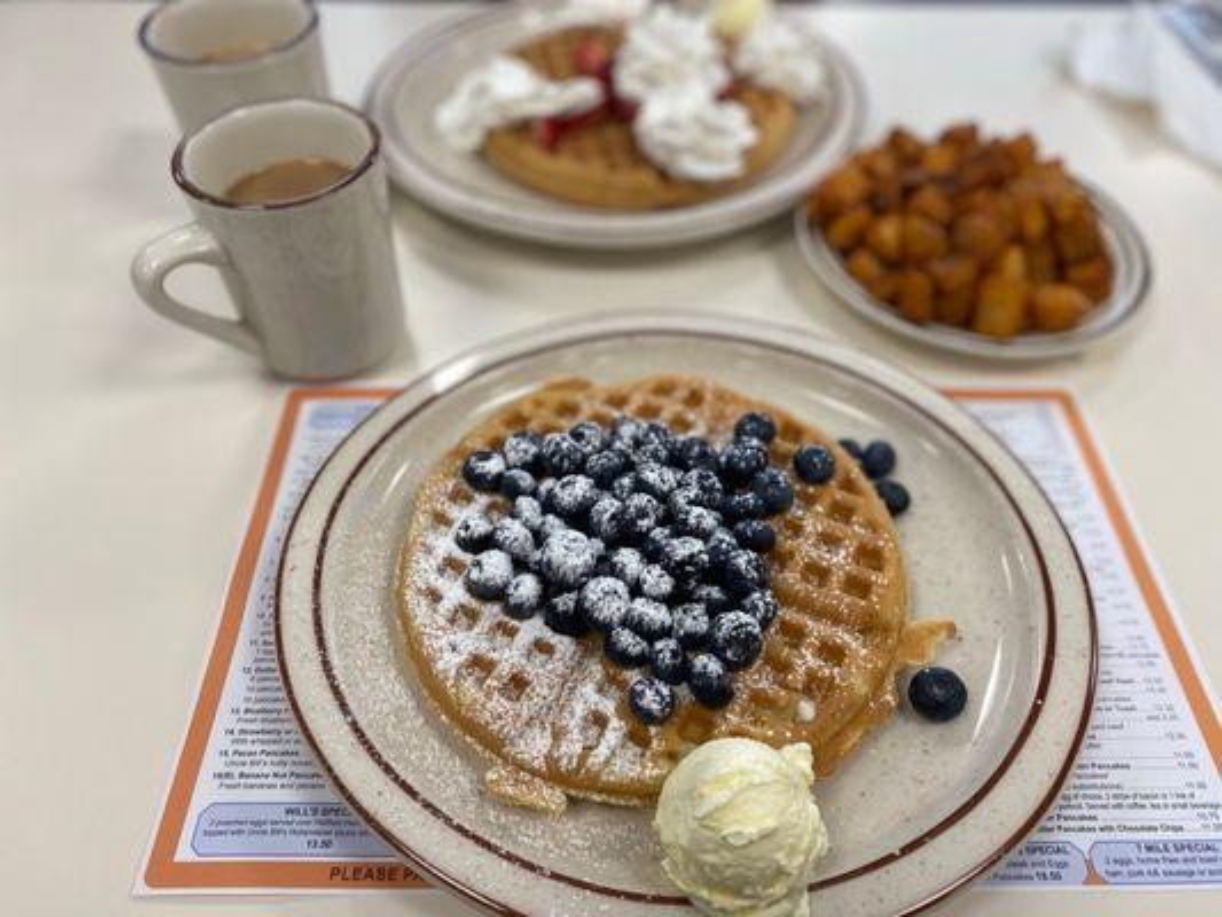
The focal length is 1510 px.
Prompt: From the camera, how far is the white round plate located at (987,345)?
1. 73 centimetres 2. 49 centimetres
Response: 1

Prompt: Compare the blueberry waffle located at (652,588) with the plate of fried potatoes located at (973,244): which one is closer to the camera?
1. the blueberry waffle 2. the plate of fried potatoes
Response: 1

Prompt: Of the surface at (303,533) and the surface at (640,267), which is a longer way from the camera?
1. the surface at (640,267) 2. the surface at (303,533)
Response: 1

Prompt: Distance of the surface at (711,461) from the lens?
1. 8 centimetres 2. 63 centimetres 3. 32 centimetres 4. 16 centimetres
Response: 2

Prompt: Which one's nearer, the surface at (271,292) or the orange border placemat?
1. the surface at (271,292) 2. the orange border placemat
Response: 2

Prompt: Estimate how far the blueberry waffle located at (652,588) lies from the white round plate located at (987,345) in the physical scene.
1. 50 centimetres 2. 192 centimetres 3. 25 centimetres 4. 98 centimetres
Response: 3

